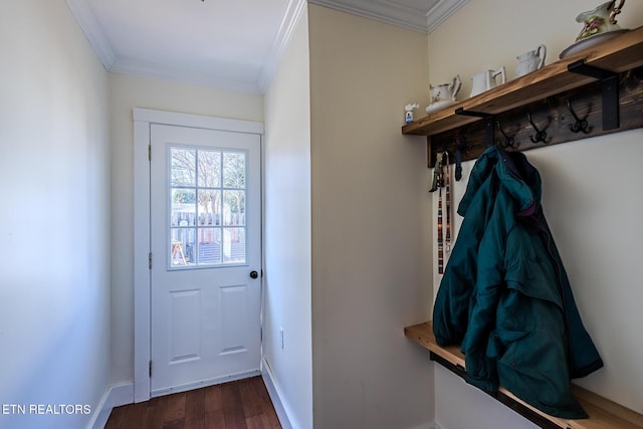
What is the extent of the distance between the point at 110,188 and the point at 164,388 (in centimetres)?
151

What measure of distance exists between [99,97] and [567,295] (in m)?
2.66

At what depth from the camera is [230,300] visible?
2332mm

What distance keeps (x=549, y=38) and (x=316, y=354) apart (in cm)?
161

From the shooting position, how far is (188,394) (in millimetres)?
2160

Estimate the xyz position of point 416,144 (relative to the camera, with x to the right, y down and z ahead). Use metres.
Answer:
(0.52, -0.39, 1.60)

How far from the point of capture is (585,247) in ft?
3.33

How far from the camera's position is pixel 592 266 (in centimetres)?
100

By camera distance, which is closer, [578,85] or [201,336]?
[578,85]

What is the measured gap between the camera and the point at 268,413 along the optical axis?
195cm

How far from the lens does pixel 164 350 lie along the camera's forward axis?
2.15m

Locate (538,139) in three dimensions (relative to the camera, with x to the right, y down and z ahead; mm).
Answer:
(842, -293, 1130)

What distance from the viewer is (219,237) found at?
231 cm

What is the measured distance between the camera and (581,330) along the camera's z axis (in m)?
0.99

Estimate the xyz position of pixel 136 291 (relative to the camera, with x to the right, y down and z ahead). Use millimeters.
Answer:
(-1328, 554, 2082)

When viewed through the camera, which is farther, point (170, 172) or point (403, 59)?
point (170, 172)

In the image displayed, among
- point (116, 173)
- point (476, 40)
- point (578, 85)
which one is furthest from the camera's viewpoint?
point (116, 173)

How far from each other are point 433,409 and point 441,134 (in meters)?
1.53

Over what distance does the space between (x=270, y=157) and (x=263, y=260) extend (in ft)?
2.78

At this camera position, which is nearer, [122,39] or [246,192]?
[122,39]

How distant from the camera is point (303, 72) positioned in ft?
4.78

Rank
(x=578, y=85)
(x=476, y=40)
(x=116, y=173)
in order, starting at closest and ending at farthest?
(x=578, y=85), (x=476, y=40), (x=116, y=173)

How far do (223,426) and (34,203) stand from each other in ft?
5.36
